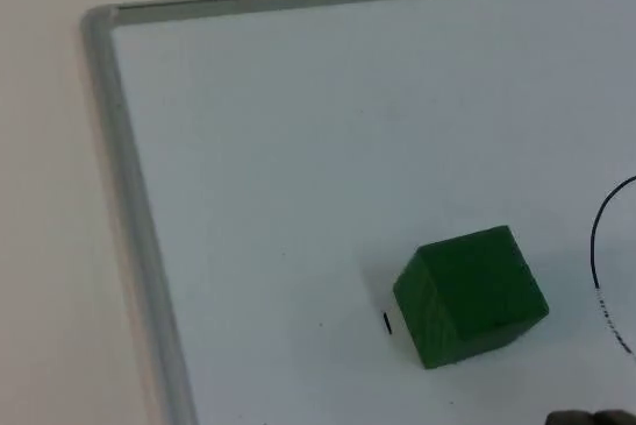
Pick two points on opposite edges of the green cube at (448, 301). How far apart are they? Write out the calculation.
True size ≈ 6.7 cm
Edge pixels: (404, 320), (529, 269)
Size in pixels = √((529 − 404)² + (320 − 269)²) = 135 px
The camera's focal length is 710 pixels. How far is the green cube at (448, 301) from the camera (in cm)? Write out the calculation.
Distance from the camera = focal length × true size / size in pixels = 710 × 6.7 / 135 = 35.2 cm
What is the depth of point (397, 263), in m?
0.395
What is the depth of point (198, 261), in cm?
37.5
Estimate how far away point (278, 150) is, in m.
0.418
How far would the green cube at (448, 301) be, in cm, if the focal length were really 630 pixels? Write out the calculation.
Distance from the camera = focal length × true size / size in pixels = 630 × 6.7 / 135 = 31.3 cm
